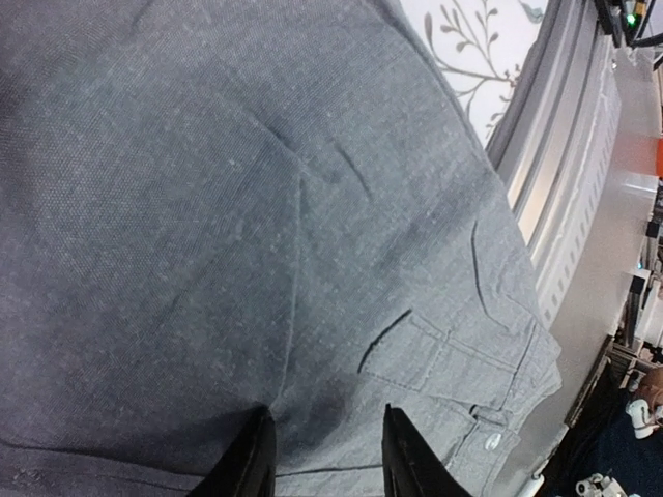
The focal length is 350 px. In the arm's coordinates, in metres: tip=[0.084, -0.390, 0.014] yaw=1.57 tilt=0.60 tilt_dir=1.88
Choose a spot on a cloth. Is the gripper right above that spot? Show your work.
Cloth: at (254, 209)
Spot straight below the gripper: (317, 409)
Offset right in the image ≈ -0.014 m
Offset up in the image ≈ 0.062 m
Image right, in the arm's axes = (cos(yaw), sin(yaw)) = (cos(1.57), sin(1.57)) = (0.001, 1.000)
Image up, in the arm's axes = (-sin(yaw), cos(yaw)) = (-1.000, 0.001)
Move = offset right * image right + offset up * image up = -0.014 * (0.001, 1.000) + 0.062 * (-1.000, 0.001) = (-0.062, -0.014) m
Goal = tip + move = (0.084, -0.390) + (-0.062, -0.014) = (0.022, -0.404) m
Length of the move = sqrt((-0.062)^2 + (-0.014)^2) = 0.064 m
Lined up (within 0.02 m)? 0.064 >= 0.02, so no
